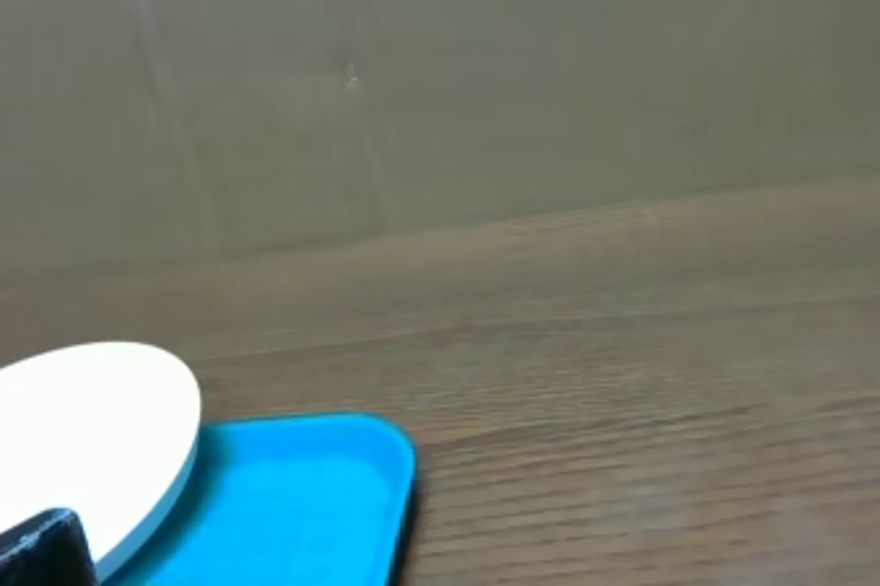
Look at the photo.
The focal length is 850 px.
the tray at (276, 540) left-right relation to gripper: left
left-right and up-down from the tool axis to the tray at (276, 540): 9.4 centimetres to the left, then 19.4 centimetres down
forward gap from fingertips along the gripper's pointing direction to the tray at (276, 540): 20.5 centimetres
